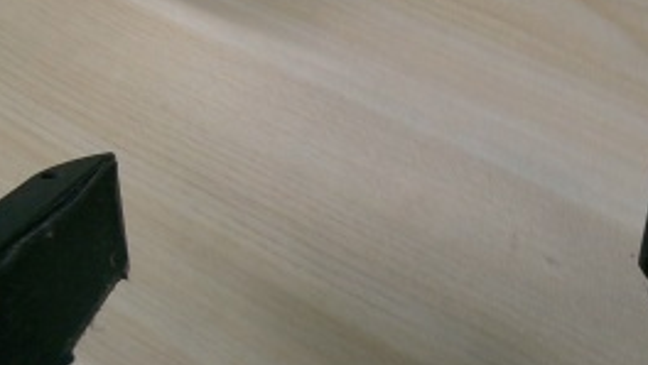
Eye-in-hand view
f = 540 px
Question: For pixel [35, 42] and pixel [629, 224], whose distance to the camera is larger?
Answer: pixel [35, 42]

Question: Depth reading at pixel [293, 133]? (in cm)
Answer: 15 centimeters

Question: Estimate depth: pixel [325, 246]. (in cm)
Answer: 14 centimeters

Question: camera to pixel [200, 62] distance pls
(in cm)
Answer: 17 centimeters

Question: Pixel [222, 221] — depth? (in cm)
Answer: 15 centimeters

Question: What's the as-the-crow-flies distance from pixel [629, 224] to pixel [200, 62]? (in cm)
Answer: 13 centimeters

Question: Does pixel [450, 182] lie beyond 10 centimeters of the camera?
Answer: yes

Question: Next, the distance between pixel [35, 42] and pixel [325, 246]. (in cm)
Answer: 12 centimeters

